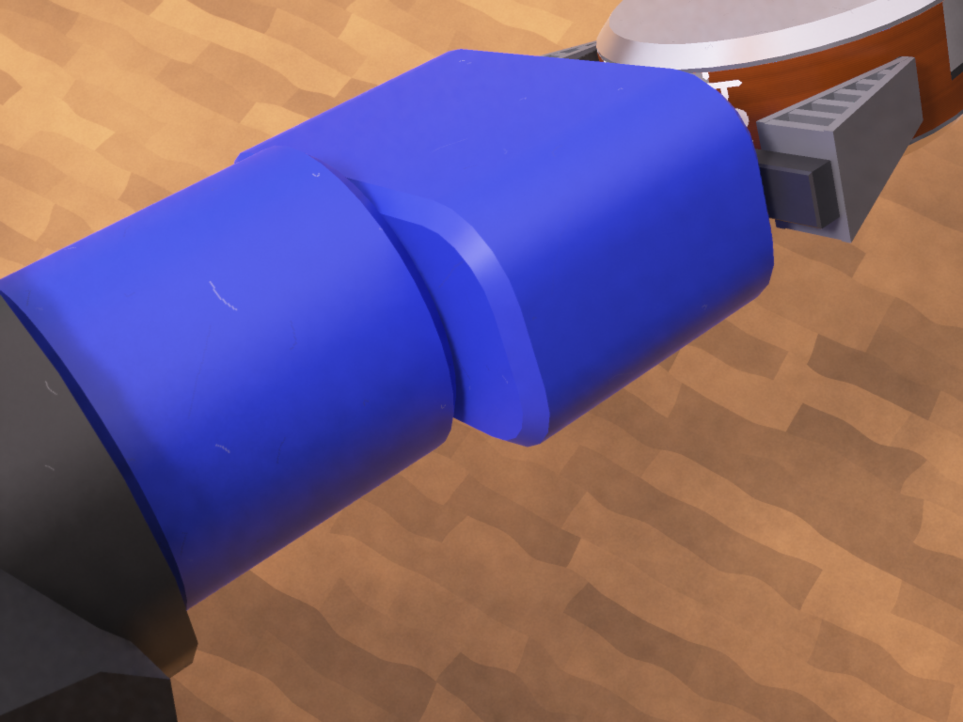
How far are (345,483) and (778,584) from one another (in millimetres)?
212

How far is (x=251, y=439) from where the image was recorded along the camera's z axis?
0.210 metres

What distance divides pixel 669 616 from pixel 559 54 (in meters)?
0.173

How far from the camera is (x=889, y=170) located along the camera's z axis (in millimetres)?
253

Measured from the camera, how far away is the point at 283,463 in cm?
21.5

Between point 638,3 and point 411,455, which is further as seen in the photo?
point 638,3

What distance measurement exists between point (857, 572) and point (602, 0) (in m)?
0.238

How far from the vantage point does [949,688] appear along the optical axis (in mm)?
386

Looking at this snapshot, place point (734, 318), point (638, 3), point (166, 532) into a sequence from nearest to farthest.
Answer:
1. point (166, 532)
2. point (638, 3)
3. point (734, 318)

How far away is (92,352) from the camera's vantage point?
202 mm

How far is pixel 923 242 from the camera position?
1.488 ft

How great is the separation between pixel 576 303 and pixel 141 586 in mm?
82

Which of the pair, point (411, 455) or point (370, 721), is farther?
point (370, 721)

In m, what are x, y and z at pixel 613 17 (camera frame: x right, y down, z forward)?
(0.031, -0.081, 0.308)

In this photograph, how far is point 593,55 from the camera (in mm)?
327

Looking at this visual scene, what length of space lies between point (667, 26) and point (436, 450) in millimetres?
176

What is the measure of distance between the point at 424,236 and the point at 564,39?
29.8cm

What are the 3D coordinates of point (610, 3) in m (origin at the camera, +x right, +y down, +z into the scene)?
(0.050, -0.137, 0.503)

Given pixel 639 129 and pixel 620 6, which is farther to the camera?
pixel 620 6

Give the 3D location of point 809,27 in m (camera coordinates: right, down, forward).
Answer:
(0.066, -0.067, 0.264)

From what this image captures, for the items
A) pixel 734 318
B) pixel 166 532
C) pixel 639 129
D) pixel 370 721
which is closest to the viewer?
pixel 166 532

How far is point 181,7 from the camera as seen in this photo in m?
0.505

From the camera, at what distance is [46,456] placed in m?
0.188
